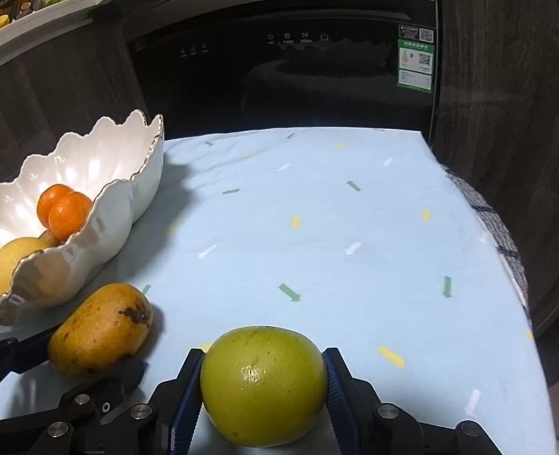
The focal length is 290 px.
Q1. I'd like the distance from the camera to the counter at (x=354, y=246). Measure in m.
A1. Close to 0.183 meters.

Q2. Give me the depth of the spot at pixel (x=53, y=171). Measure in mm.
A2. 285 millimeters from the camera.

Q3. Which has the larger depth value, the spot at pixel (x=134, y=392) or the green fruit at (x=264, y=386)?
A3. The spot at pixel (x=134, y=392), by depth.

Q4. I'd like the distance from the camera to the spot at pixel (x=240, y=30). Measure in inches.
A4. Depth: 14.8 inches.

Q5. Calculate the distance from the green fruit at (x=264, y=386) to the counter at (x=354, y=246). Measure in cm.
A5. I'd say 12.2 centimeters.

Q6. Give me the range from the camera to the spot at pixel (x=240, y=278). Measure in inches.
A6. Roughly 6.9 inches.

